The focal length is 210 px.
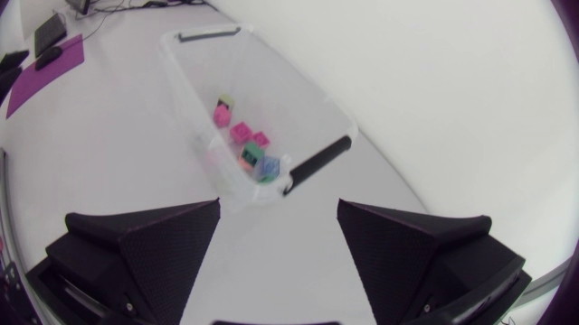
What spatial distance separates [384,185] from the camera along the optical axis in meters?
0.487

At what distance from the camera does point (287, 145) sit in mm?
437

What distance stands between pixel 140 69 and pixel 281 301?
58.8cm

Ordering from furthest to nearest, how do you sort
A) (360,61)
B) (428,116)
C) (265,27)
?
(265,27) → (360,61) → (428,116)

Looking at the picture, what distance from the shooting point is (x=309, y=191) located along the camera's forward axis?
39.8 cm

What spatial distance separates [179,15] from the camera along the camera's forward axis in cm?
58.4

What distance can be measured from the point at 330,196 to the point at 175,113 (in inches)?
14.23

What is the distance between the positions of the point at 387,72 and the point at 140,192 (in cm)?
59.1

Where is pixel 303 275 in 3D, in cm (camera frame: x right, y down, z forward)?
(3.8, 21.0, 30.3)

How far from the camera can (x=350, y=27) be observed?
442mm

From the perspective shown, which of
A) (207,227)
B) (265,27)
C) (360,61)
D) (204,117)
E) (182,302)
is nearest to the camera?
(182,302)

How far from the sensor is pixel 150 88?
384mm

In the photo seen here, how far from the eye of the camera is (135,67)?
1.300ft

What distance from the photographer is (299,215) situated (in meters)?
0.363

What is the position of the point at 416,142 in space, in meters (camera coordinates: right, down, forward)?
(0.369, -0.027, 0.475)

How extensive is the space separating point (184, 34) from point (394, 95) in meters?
0.490

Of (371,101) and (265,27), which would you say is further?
(265,27)

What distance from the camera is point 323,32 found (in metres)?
0.500

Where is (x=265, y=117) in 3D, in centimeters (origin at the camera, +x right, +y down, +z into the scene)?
(-3.5, -7.7, 45.4)

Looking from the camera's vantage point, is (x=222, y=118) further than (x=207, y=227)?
Yes

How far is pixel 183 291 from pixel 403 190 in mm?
592

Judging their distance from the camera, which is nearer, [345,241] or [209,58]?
[209,58]

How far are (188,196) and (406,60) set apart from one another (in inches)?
21.47
